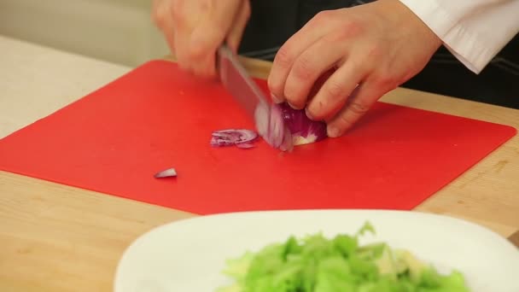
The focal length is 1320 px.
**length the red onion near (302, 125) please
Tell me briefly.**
around 0.07 m

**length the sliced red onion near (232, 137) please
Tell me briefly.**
around 0.06 m

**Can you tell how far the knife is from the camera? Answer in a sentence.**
That's 1.63 m.

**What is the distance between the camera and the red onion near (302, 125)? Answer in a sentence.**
It's roughly 1.60 m from the lens.

